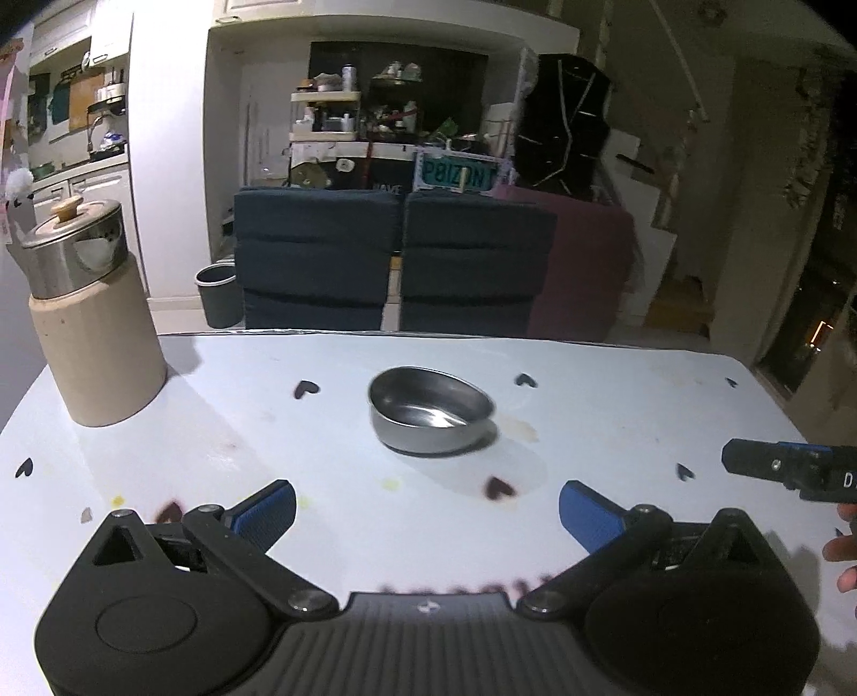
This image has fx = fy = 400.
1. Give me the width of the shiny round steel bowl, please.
approx. 112 mm
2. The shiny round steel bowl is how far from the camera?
approx. 402 mm
